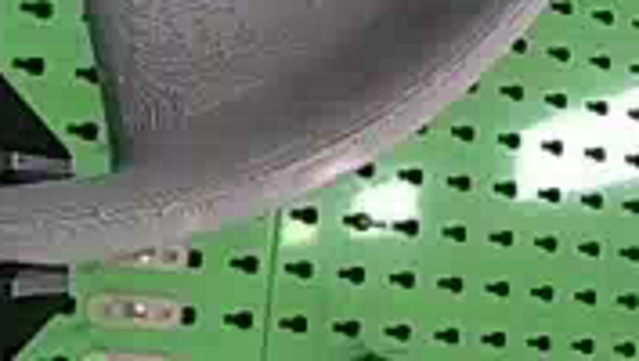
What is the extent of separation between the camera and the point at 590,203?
79.7cm

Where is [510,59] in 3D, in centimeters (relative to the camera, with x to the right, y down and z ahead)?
(19.6, -12.3, 79.0)

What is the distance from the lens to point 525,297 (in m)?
0.76

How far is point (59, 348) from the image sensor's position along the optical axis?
66.2cm

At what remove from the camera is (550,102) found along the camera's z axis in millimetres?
809

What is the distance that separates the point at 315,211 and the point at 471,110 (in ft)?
0.62

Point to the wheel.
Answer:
(247, 193)

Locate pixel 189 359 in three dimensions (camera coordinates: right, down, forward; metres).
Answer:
(-0.112, 0.156, 0.683)

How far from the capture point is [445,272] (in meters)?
0.74

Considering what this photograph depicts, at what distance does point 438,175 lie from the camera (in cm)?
75.4

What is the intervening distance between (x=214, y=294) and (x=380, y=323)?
155mm

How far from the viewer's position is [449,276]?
2.436ft

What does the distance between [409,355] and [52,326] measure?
0.32m

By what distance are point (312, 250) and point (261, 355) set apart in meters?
0.10

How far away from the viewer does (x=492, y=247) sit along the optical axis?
75.6 centimetres
